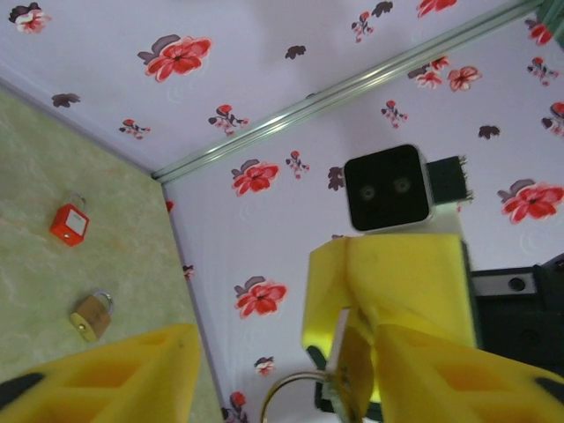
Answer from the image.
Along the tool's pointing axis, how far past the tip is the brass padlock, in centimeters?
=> 24.2 cm
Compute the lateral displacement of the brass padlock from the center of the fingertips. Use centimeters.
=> 24.8 cm left
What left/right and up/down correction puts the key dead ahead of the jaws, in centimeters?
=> 1.4 cm right, 0.2 cm down
